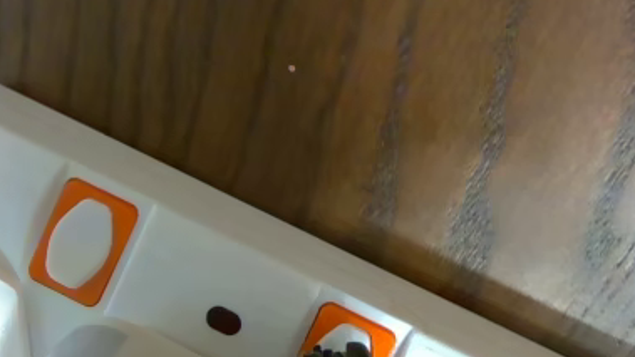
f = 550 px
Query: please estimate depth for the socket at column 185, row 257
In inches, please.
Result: 4.1 in from the camera.
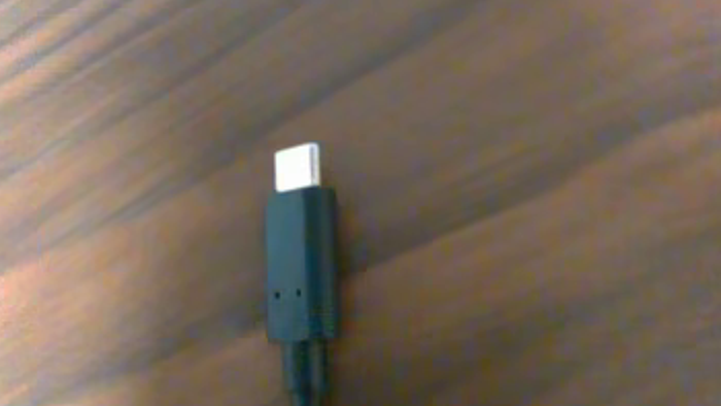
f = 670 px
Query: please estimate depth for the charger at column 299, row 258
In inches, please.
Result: 3.8 in from the camera.
